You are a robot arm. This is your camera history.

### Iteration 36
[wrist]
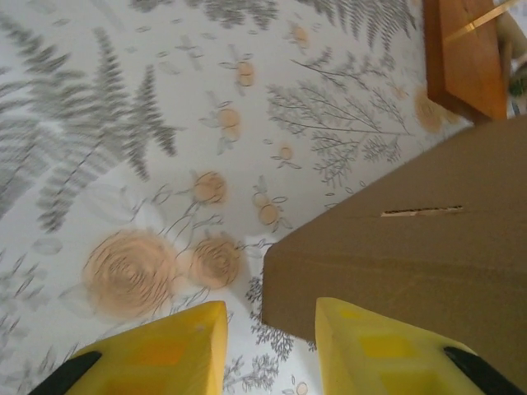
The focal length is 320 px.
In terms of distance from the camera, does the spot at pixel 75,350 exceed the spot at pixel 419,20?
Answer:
no
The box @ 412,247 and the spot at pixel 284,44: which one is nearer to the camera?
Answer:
box @ 412,247
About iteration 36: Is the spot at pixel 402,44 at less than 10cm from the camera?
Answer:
no
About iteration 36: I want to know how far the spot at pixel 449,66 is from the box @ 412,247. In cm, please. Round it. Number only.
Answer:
27

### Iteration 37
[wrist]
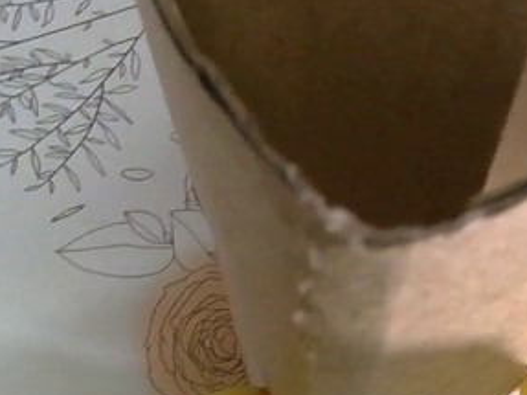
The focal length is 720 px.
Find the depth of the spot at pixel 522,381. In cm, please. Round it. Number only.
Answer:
9

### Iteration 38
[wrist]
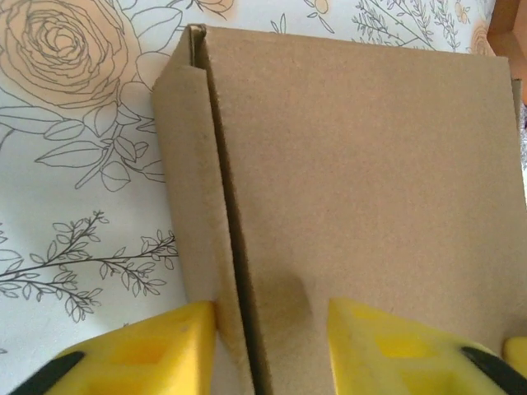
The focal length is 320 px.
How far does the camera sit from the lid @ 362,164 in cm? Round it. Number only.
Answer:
11
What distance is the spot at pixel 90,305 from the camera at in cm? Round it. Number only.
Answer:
10
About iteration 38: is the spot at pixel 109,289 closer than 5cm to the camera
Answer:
no
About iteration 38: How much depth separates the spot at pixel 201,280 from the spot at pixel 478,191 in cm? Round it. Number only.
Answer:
5
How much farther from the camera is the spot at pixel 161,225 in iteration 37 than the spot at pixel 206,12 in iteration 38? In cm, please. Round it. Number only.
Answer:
6
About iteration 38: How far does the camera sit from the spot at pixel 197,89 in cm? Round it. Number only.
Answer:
8
